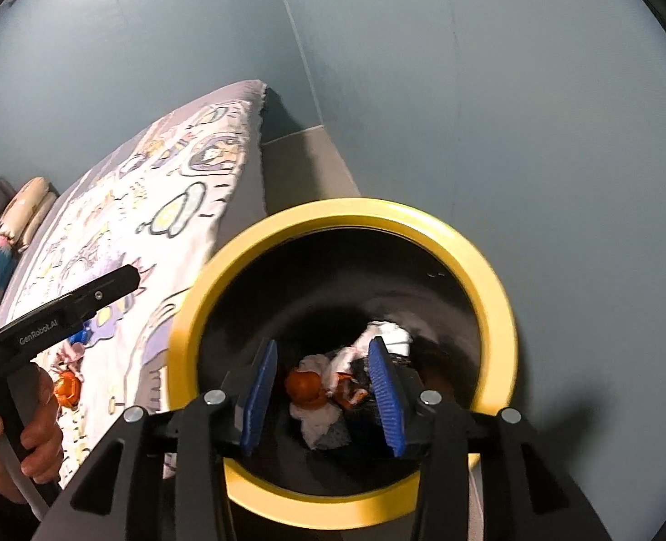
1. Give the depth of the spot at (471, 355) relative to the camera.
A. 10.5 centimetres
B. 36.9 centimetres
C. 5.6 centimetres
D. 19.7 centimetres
D
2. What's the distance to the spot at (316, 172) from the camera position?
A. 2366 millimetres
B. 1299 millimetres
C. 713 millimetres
B
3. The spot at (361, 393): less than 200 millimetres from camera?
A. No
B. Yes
A
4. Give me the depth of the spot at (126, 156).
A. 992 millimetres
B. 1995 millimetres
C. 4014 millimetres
A
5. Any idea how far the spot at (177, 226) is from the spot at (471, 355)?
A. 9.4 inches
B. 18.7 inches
B
